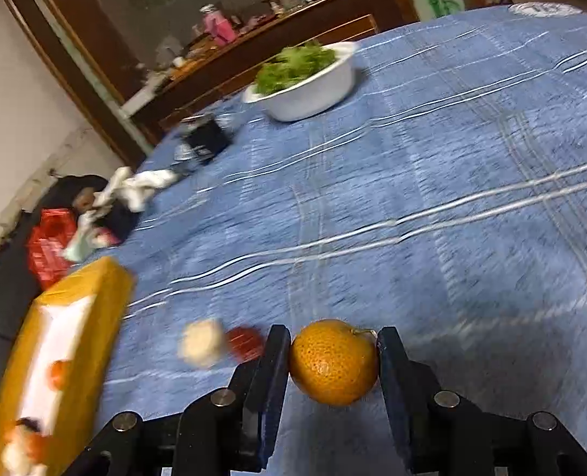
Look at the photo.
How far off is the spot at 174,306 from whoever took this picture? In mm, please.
Its depth is about 256 mm.
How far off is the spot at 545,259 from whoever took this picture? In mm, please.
Its depth is about 127 mm.
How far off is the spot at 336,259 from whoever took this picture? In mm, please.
Its depth is about 202 mm.
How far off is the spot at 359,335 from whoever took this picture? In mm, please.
Its depth is about 114 mm.
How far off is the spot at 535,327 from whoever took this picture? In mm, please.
Its depth is about 111 mm.
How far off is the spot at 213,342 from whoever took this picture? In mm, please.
Its depth is about 193 mm.
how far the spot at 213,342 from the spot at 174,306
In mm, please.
I'd say 80 mm.
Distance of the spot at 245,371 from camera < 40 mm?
no
